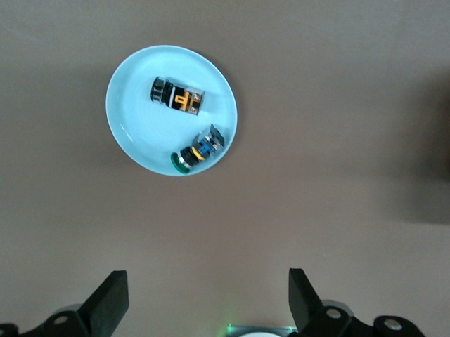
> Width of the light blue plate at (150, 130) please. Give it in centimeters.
Just about 18.7 cm.
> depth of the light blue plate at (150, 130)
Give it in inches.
About 16.3 in.
